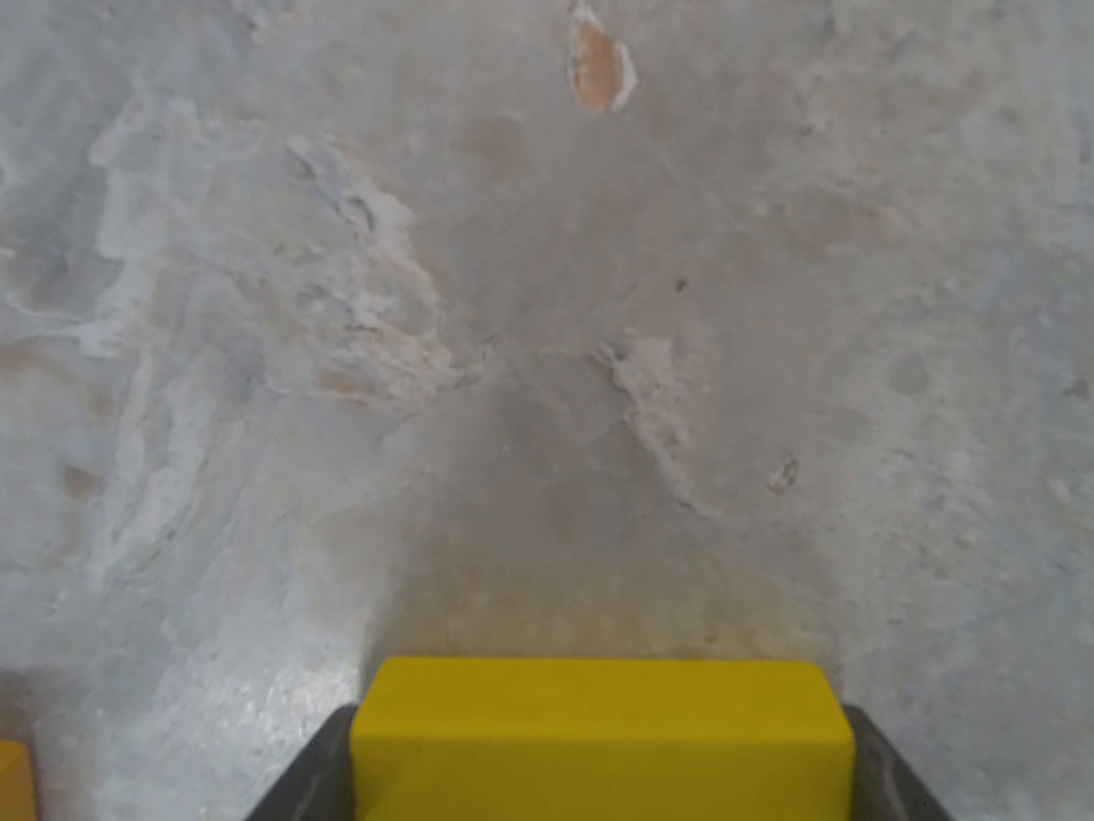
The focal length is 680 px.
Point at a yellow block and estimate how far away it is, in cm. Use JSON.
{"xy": [590, 789], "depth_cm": 8.0}
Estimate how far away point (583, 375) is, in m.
0.090
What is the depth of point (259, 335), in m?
0.090
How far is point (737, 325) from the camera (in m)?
0.088
